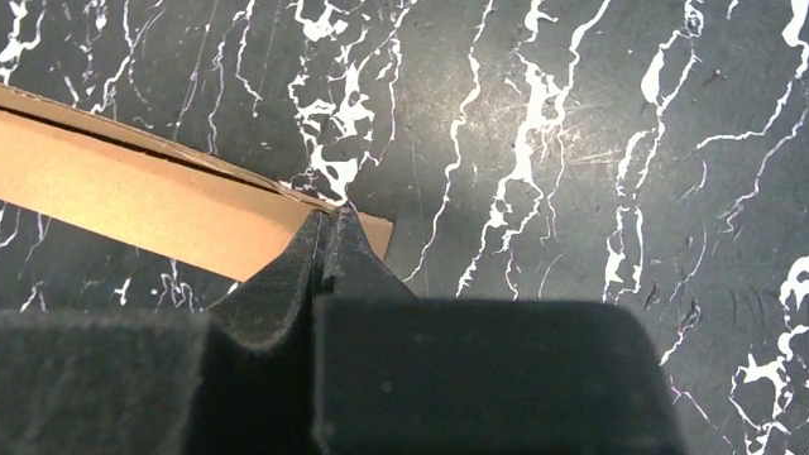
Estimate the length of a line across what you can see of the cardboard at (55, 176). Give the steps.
Physical size ≈ 3.8 cm
Edges: (44, 212), (78, 110)
Size in the image = √((78 - 44)² + (212 - 110)²) = 108 px
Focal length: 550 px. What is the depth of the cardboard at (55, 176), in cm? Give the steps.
Depth = focal length × physical size / size in the image = 550 × 3.8 / 108 = 19.4 cm
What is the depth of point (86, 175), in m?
0.187
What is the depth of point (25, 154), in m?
0.192
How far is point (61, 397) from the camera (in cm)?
3.0
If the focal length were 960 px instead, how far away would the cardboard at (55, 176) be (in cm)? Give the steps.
Depth = focal length × physical size / size in the image = 960 × 3.8 / 108 = 33.8 cm
